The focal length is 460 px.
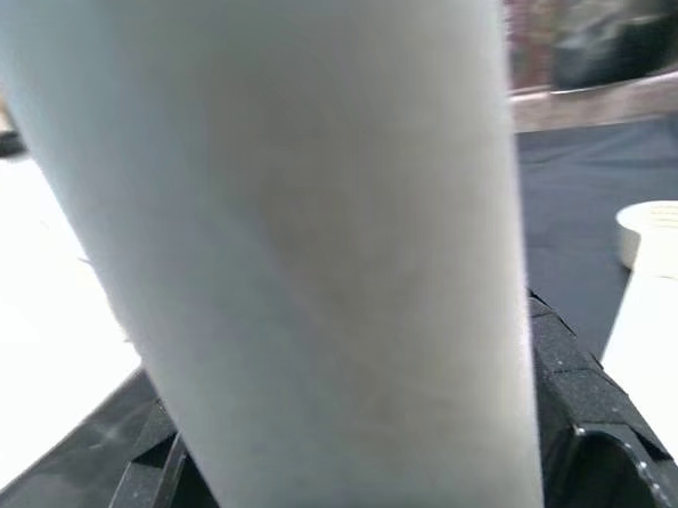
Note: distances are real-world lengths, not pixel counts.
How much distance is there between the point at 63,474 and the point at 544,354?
34.1cm

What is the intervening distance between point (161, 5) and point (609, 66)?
3.382 feet

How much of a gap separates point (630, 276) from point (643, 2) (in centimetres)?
78.1

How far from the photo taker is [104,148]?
0.142 feet

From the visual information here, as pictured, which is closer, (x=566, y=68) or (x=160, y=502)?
(x=160, y=502)

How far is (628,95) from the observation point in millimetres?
861

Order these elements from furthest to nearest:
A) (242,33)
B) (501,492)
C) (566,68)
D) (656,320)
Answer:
(566,68) → (656,320) → (501,492) → (242,33)

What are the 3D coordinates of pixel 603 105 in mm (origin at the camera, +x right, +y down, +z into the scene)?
(504, -284, 881)

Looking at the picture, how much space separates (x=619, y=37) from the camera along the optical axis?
85.0cm

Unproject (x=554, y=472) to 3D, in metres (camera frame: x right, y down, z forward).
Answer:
(0.029, 0.030, 0.063)

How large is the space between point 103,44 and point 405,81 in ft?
0.09

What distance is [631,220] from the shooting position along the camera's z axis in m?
0.29

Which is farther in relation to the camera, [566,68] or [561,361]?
[566,68]

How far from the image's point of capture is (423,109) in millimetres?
42

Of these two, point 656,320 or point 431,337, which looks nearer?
point 431,337

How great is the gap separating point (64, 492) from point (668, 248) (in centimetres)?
38.8

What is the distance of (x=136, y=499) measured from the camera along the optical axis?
0.197ft

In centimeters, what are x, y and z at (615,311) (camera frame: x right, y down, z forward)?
(17.1, 3.6, 28.9)

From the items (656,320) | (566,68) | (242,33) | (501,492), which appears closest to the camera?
(242,33)

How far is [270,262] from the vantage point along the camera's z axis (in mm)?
46

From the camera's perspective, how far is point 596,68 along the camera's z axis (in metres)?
0.87

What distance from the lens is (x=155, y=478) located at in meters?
0.06

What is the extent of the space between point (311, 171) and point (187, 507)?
0.05 metres
